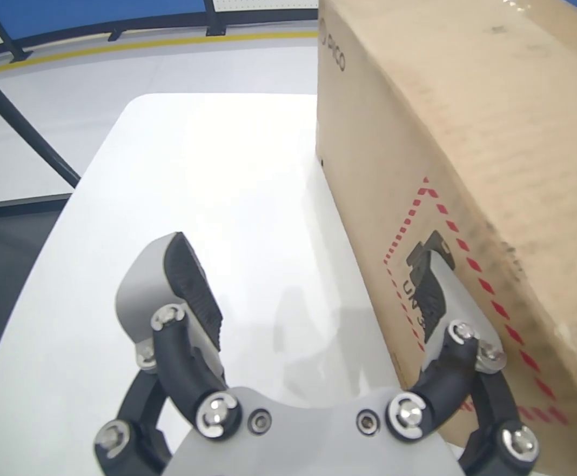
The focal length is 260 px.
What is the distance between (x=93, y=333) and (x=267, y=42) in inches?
82.14

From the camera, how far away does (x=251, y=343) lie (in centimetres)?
21.6

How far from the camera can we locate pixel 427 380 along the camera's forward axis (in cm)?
6.7

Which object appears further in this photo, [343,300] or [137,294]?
[343,300]

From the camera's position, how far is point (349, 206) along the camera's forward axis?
9.07 inches

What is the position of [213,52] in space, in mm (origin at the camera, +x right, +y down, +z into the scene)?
(-495, -1216, 1709)

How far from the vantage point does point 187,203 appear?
0.964 feet

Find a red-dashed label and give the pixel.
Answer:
[508, 328]

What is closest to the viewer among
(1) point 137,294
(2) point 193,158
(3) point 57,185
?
(1) point 137,294

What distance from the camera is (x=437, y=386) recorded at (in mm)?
65

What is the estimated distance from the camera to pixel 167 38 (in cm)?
183.1

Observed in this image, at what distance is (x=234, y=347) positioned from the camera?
0.707ft

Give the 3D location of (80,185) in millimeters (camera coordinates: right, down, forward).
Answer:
(-244, -61, 316)

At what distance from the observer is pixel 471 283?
9.2cm

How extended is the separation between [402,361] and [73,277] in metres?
0.304

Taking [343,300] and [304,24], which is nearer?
[343,300]

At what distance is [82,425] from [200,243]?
0.167 meters

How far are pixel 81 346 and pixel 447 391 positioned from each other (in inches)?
10.81
